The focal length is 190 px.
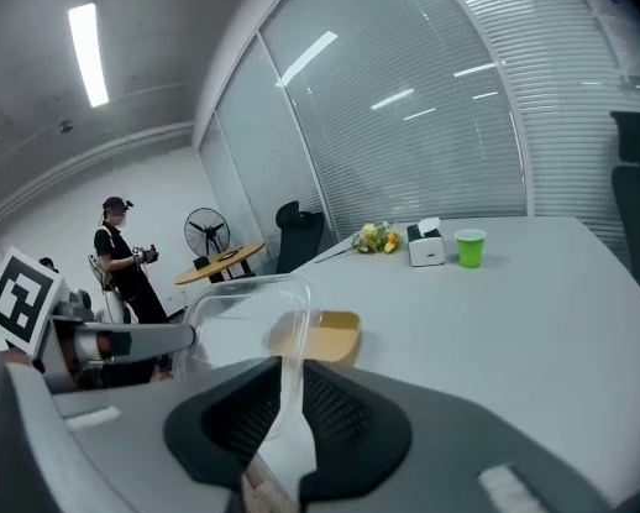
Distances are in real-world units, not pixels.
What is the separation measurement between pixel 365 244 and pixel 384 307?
320mm

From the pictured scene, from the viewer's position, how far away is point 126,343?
0.09 metres

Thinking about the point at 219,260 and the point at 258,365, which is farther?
the point at 219,260

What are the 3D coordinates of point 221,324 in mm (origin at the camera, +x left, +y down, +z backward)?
(89, 62, -149)

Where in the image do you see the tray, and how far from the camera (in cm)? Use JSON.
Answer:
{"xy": [330, 335], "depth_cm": 32.3}

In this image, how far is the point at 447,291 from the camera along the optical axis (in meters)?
0.35

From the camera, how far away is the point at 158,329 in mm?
112

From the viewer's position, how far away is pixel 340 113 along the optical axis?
89.4cm

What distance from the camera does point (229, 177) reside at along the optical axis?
2013 millimetres

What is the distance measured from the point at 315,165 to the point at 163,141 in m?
2.92

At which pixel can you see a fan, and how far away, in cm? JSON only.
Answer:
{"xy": [205, 228], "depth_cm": 238.0}

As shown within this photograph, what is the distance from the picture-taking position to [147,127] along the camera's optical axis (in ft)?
6.05

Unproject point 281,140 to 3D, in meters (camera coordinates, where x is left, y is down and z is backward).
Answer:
(0.265, -0.864, -1.248)

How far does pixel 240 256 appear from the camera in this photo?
4.844ft

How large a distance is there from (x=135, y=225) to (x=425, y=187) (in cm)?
341.3

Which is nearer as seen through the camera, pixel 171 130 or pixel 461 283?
pixel 461 283

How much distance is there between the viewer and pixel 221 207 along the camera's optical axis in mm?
2572

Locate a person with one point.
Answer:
[124,272]

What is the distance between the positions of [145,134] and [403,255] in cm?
324.4
